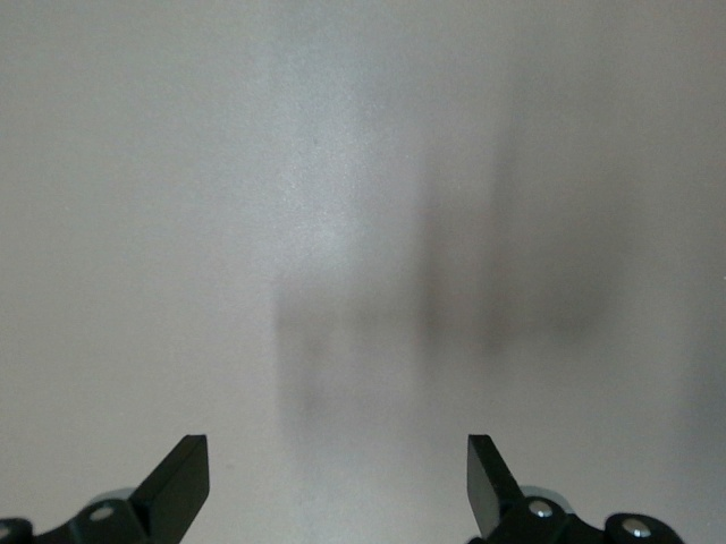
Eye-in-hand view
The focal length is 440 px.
**What is the distance between the camera and the spot at pixel (86, 265), in millimetres?**
232mm

**i need the depth for the spot at pixel (49, 34)
In millimetres, please.**
213mm

**Kindly provide the distance between the spot at pixel (644, 115) and the spot at pixel (49, 34). In millimetres, please.**
287mm

**How far are the spot at pixel (507, 445) and the spot at pixel (34, 501) from each other, in millimetres?**
277mm

